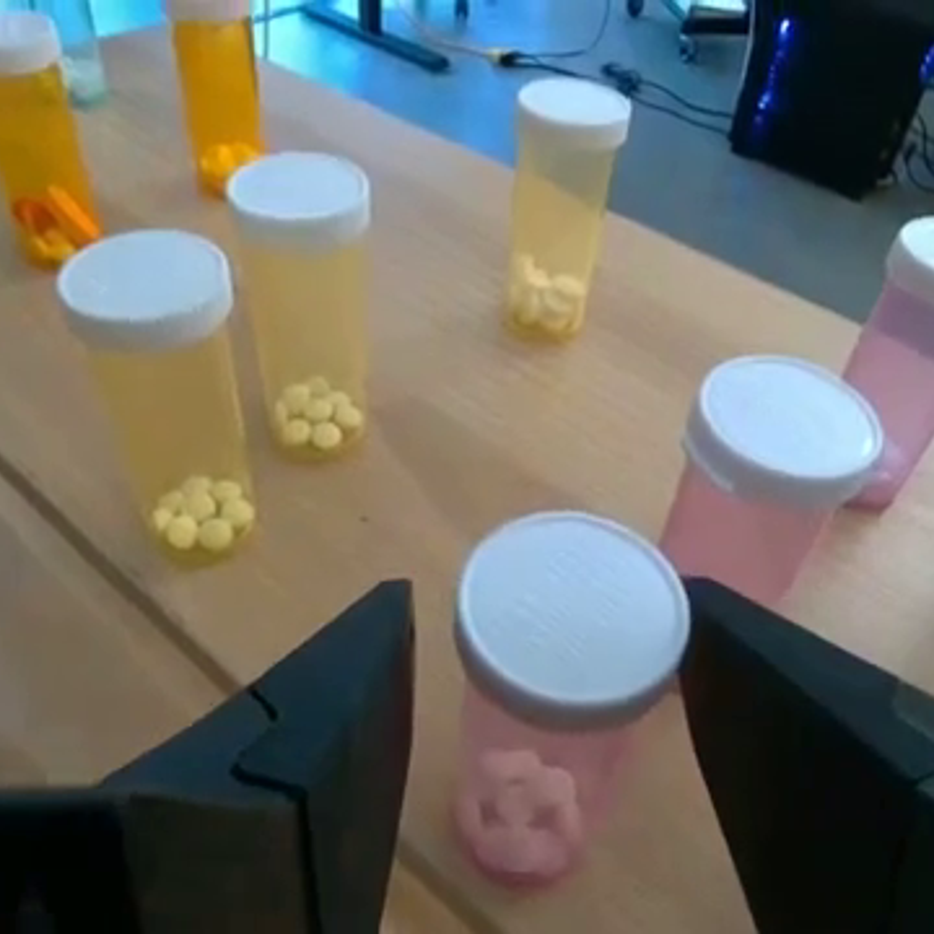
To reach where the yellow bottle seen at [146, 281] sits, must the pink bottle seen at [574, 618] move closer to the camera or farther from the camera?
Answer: farther
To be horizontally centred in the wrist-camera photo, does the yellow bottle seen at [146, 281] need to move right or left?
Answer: right
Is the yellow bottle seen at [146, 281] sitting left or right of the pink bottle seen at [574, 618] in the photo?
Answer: left
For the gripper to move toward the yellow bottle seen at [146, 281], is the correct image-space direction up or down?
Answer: up
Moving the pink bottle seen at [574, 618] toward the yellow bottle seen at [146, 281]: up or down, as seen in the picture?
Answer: up
